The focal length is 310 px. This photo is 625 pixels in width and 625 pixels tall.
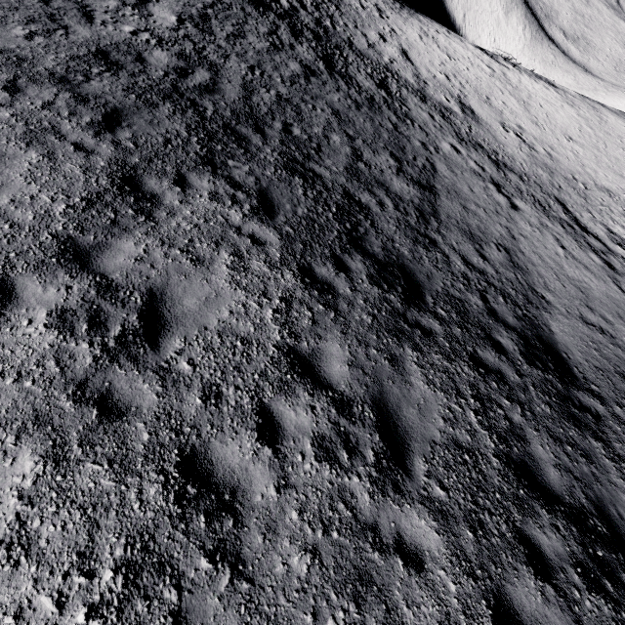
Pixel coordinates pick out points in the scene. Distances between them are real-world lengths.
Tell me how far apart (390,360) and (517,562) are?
325 centimetres

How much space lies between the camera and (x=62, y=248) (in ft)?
16.7

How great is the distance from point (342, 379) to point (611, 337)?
9643 millimetres

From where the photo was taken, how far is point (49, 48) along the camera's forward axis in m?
8.24

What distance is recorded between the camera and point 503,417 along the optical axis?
5891mm

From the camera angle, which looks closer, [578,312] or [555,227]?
[578,312]

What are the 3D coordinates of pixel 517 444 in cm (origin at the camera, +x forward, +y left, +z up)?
(556, -364, -236)

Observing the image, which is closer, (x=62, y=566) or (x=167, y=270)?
(x=62, y=566)

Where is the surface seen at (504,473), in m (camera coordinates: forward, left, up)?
(5.09, -3.13, -2.62)

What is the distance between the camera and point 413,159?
1351 cm

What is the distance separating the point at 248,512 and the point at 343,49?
2315cm

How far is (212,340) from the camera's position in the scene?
493 centimetres

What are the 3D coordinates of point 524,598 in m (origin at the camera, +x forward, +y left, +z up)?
(3.95, -2.68, -3.61)

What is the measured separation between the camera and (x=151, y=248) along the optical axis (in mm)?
5691

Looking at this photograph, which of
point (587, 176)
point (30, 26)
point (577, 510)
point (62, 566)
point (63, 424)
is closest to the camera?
point (62, 566)

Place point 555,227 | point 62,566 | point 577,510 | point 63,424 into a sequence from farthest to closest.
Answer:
point 555,227
point 577,510
point 63,424
point 62,566

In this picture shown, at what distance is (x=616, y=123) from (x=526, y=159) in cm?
1561

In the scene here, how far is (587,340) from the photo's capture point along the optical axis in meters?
8.99

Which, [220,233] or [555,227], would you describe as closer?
[220,233]

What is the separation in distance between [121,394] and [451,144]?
62.7ft

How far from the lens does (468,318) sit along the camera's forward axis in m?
7.68

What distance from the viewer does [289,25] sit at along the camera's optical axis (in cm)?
1683

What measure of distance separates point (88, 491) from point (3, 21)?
39.7 ft
